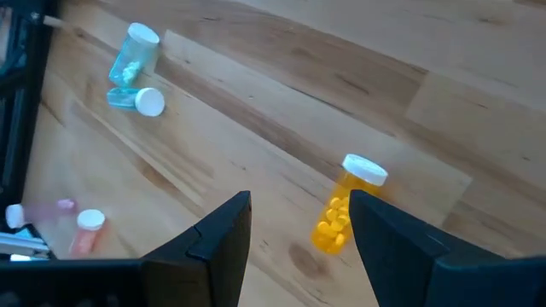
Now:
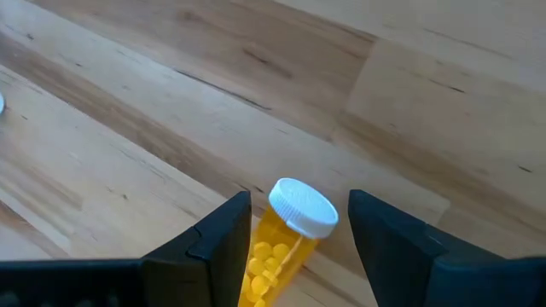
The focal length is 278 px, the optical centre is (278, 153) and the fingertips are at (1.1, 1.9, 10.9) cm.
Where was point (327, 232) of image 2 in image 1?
[381, 182]
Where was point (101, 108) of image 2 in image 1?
[233, 109]
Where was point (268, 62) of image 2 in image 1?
[352, 84]
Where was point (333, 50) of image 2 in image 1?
[398, 78]
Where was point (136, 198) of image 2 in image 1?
[253, 169]
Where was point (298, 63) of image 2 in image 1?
[373, 85]
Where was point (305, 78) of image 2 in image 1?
[378, 94]
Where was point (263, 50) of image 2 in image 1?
[350, 76]
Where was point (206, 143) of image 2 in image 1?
[306, 135]
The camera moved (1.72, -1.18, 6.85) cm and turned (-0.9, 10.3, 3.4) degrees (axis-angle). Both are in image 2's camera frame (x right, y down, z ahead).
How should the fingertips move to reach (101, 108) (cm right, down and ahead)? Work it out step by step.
Match in image 1: (233, 109)
Lens distortion: small
With the camera's turn undone = (233, 109) rotated by (0.9, -10.3, -3.4) degrees = (177, 107)
Shift in x = 177 - 101 = 76 px
Pixels from centre = 177 - 278 = -101 px
Depth = (focal length * move right - pixels from centre * move ahead) / shift = (278 * 1.72 - (-101) * 6.85) / 76 = (478.16 - (-691.85)) / 76 = 1170.01 / 76 = 15.4 cm
Right of the camera = (x - centre x) * depth / focal length = (101 - 278) * 15.4 / 278 = -9.8 cm
Down from the camera = (y - centre y) * depth / focal length = (108 - 153) * 15.4 / 278 = -2.5 cm
Offset = (right, down, depth) - fingertips = (-9.8, -2.5, 15.4) - (1.1, 1.9, 10.9) = (-10.9, -4.4, 4.5) cm
Would the fingertips close on that exact spot? no
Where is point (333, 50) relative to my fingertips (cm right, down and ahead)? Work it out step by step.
Match in image 1: (398, 78)
Lens distortion: small
With the camera's turn undone = (398, 78) rotated by (0.9, -10.3, -3.4) degrees = (338, 72)
Shift in y = 72 - 50 = 22 px
Pixels from centre = 72 - 153 = -81 px
Depth = (focal length * move down - pixels from centre * move ahead) / shift = (278 * (-1.18) - (-81) * 6.85) / 22 = (-328.04 - (-554.85)) / 22 = 226.81 / 22 = 10.3 cm
Right of the camera = (x - centre x) * depth / focal length = (333 - 278) * 10.3 / 278 = 2.0 cm
Down from the camera = (y - centre y) * depth / focal length = (50 - 153) * 10.3 / 278 = -3.8 cm
Offset = (right, down, depth) - fingertips = (2.0, -3.8, 10.3) - (1.1, 1.9, 10.9) = (0.9, -5.7, -0.6) cm
Would the fingertips close on that exact spot? no
